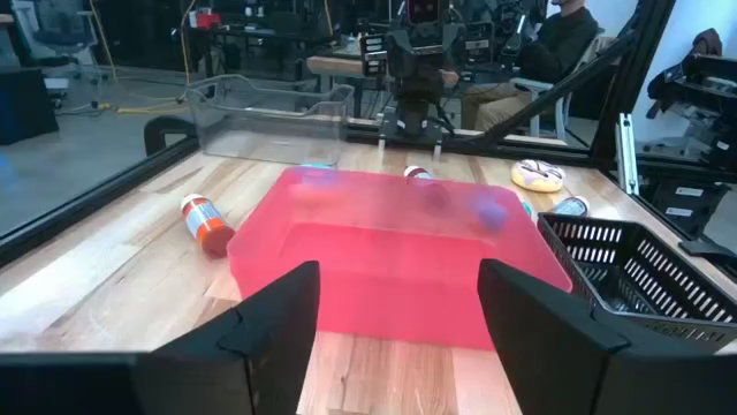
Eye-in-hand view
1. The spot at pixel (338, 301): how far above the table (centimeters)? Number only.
3.6
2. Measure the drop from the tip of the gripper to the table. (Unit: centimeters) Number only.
15.8
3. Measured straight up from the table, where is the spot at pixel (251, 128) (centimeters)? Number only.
5.1
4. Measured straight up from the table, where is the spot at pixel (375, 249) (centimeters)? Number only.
0.0
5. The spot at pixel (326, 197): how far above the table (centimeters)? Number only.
3.5
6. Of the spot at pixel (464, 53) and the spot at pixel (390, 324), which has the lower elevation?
spot at pixel (390, 324)
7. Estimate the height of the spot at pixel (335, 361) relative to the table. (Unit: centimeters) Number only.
0.0
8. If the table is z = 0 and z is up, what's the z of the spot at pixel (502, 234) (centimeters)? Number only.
2.3
